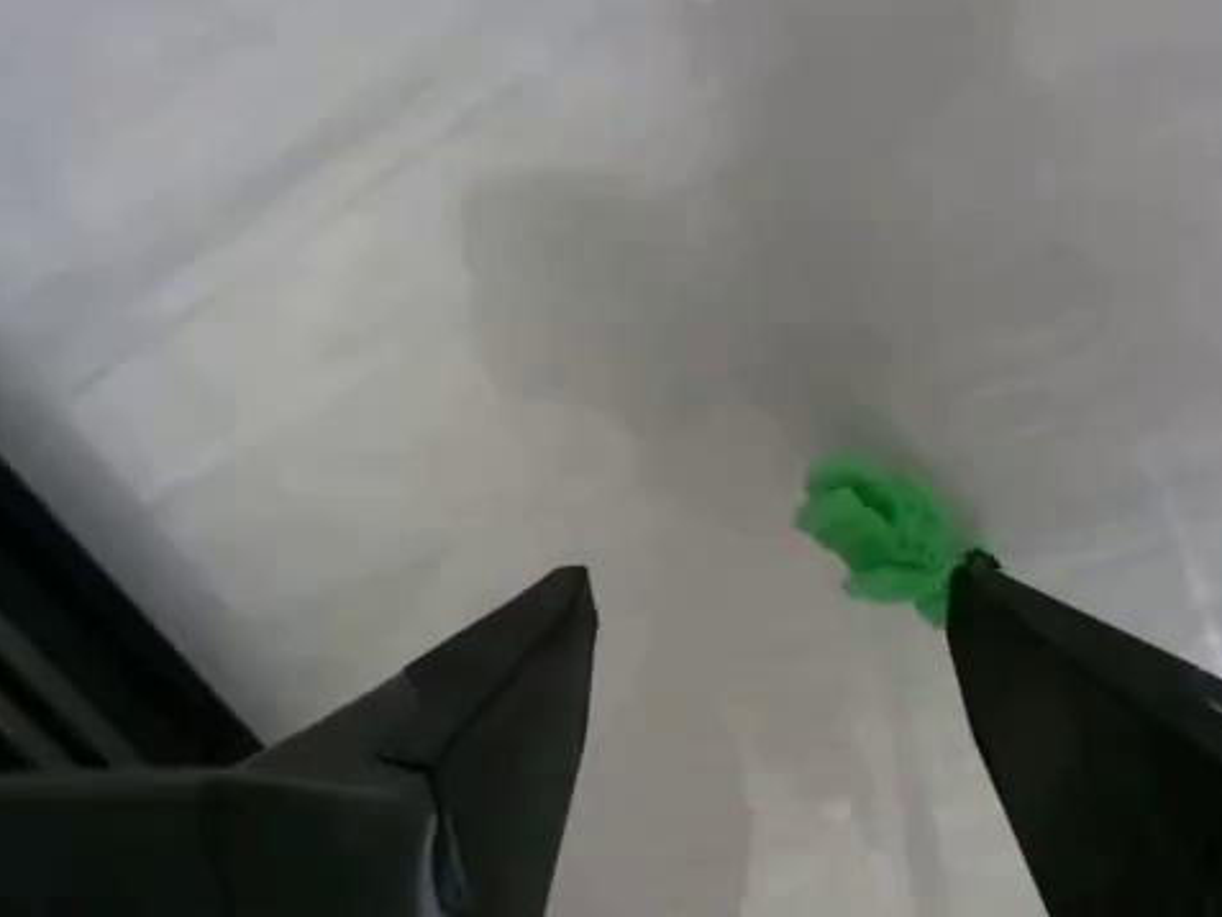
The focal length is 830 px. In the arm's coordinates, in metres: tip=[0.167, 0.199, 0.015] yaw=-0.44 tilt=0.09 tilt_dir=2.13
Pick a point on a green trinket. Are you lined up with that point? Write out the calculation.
Green trinket: at (918, 572)
Going straight down, the gripper lands at: (770, 558)
Offset right in the picture ≈ 0.022 m
Offset up in the picture ≈ 0.000 m
Picture right, in the arm's axes = (cos(yaw), sin(yaw)) = (cos(-0.44), sin(-0.44)) = (0.905, -0.426)
Picture up, in the arm's axes = (-sin(yaw), cos(yaw)) = (0.426, 0.905)
Move = offset right × picture right + offset up × picture up = 0.022 × (0.905, -0.426) + 0.000 × (0.426, 0.905) = (0.020, -0.009) m
Target = tip + move = (0.167, 0.199) + (0.020, -0.009) = (0.187, 0.190) m
Length of the move = √(0.020² + (-0.009)²) = 0.022 m
Lined up (within 0.02 m)? 0.022 ≥ 0.02, so no
